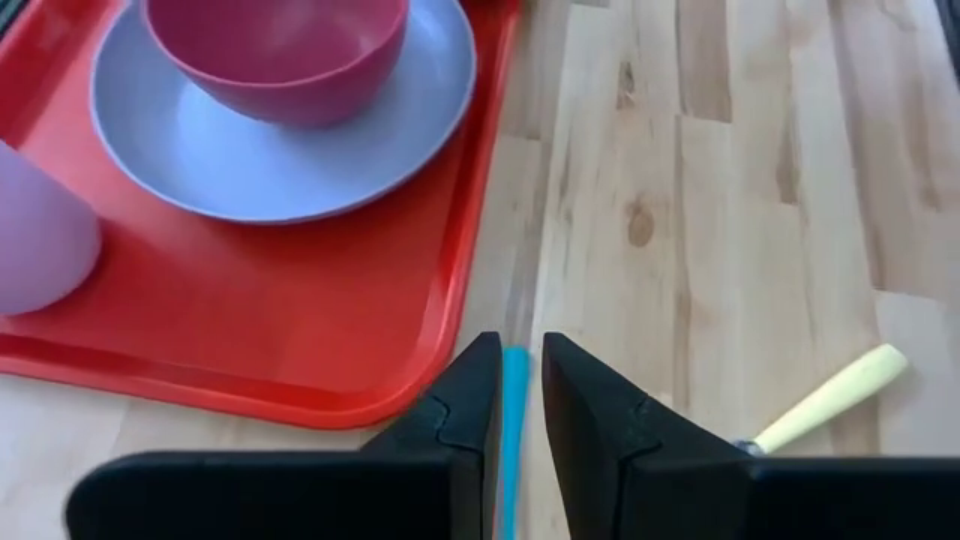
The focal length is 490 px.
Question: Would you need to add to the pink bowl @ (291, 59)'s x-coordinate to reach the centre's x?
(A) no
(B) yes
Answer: B

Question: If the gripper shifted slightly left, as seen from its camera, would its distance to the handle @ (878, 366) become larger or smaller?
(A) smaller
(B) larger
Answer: B

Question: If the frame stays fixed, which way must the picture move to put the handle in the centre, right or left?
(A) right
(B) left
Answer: B

